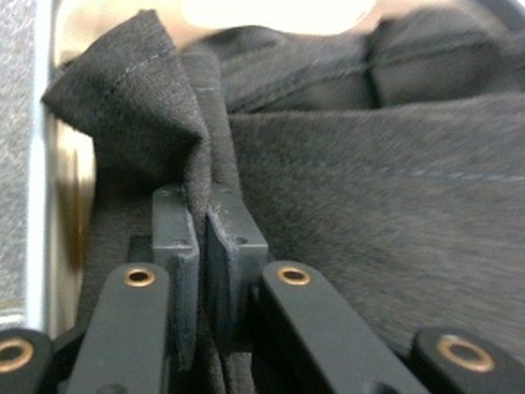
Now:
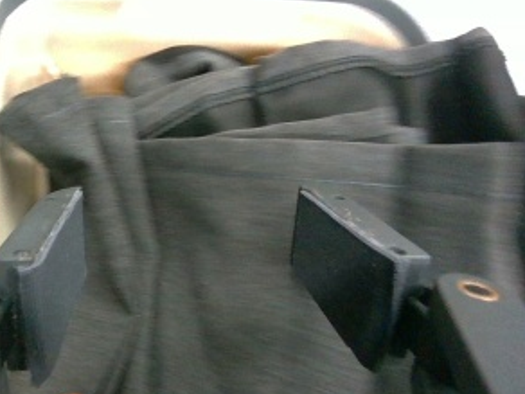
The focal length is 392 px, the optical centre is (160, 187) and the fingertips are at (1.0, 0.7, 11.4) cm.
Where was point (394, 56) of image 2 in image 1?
[499, 42]
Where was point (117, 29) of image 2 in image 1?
[177, 4]
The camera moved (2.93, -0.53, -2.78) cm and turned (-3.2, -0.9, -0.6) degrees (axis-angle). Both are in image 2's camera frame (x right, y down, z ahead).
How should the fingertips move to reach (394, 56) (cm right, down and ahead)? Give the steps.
Match in image 1: (499, 42)
Lens distortion: small
Without the rotation = (499, 42) rotated by (3.2, 0.9, 0.6) degrees = (519, 18)
Disparity in x = 519 - 394 = 125 px
Pixels from centre = 519 - 160 = 359 px
Depth = (focal length * move right - pixels from centre * move ahead) / disparity = (392 * 2.93 - 359 * (-2.78)) / 125 = (1148.56 - (-998.02)) / 125 = 2146.58 / 125 = 17.2 cm
Right of the camera = (x - centre x) * depth / focal length = (394 - 160) * 17.2 / 392 = 10.3 cm
Down from the camera = (y - centre y) * depth / focal length = (56 - 187) * 17.2 / 392 = -5.7 cm
Offset = (right, down, depth) - fingertips = (10.3, -5.7, 17.2) - (1.0, 0.7, 11.4) = (9.3, -6.4, 5.8) cm
Between the fingers? no
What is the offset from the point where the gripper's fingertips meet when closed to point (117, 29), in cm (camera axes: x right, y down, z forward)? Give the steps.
Match in image 1: (177, 4)
Lens distortion: small
Without the rotation = (177, 4) rotated by (3.2, 0.9, 0.6) degrees = (186, -23)
Disparity in x = 186 - 117 = 69 px
Pixels from centre = 186 - 160 = 26 px
Depth = (focal length * move right - pixels from centre * move ahead) / disparity = (392 * 2.93 - 26 * (-2.78)) / 69 = (1148.56 - (-72.28)) / 69 = 1220.84 / 69 = 17.7 cm
Right of the camera = (x - centre x) * depth / focal length = (117 - 160) * 17.7 / 392 = -1.9 cm
Down from the camera = (y - centre y) * depth / focal length = (29 - 187) * 17.7 / 392 = -7.1 cm
Offset = (right, down, depth) - fingertips = (-1.9, -7.1, 17.7) - (1.0, 0.7, 11.4) = (-2.9, -7.8, 6.3) cm
Between the fingers? no
